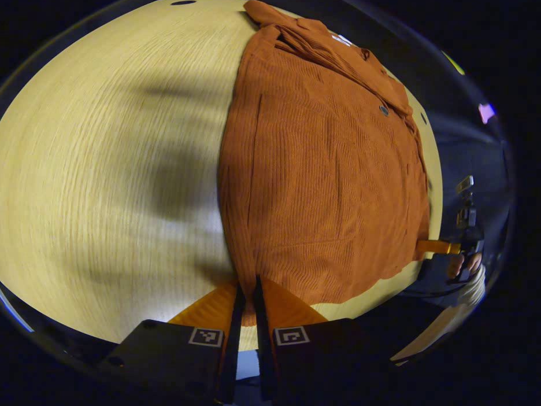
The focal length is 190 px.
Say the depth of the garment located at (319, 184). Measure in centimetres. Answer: 16.5 centimetres
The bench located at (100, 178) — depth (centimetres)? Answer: 8.6 centimetres
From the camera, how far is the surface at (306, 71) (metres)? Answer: 0.145 metres
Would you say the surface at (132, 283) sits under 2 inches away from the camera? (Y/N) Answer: N
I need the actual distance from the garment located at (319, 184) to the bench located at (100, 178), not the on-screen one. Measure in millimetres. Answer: 179 millimetres
